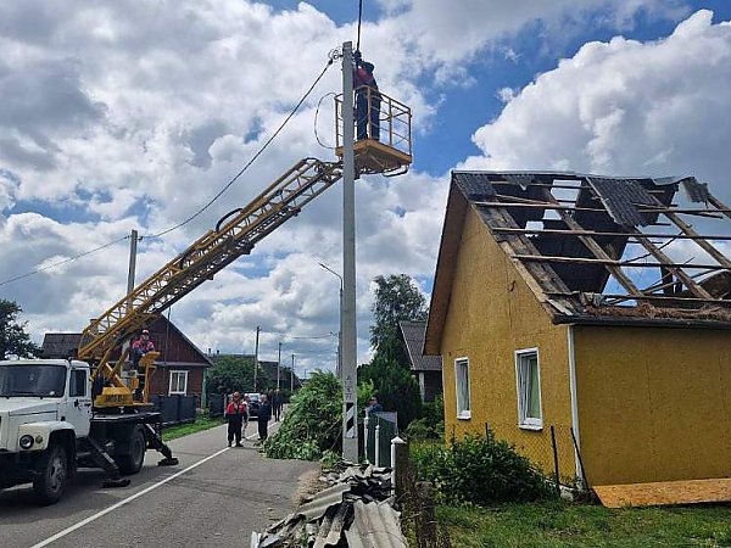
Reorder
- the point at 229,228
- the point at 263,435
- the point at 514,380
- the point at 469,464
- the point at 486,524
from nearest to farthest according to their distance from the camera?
1. the point at 486,524
2. the point at 469,464
3. the point at 514,380
4. the point at 229,228
5. the point at 263,435

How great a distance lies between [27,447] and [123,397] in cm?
484

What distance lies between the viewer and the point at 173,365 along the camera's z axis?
1973 inches

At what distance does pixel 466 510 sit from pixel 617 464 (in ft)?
7.86

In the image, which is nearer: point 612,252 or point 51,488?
point 51,488

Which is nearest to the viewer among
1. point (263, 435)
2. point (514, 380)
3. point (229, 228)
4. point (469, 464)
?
point (469, 464)

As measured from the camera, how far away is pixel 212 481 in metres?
14.1

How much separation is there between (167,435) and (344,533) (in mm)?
21624

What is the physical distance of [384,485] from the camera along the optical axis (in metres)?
10.1

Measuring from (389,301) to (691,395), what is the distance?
55168 mm

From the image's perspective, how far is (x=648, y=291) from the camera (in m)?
14.2

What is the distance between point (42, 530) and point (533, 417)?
769 centimetres

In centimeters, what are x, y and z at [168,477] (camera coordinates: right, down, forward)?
(-406, 421, 1464)

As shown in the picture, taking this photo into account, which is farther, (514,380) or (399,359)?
(399,359)

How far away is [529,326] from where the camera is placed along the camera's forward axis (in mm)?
12080

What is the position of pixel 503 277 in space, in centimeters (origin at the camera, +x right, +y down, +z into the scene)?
(254, 6, 1326)

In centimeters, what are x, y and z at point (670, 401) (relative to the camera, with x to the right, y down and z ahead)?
(448, 187, 1067)

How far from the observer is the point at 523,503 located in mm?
10093

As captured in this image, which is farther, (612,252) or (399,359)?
(399,359)

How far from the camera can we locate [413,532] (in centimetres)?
777

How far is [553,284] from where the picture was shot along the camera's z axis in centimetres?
1140

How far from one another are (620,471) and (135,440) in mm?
9863

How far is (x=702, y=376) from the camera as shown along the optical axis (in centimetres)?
1084
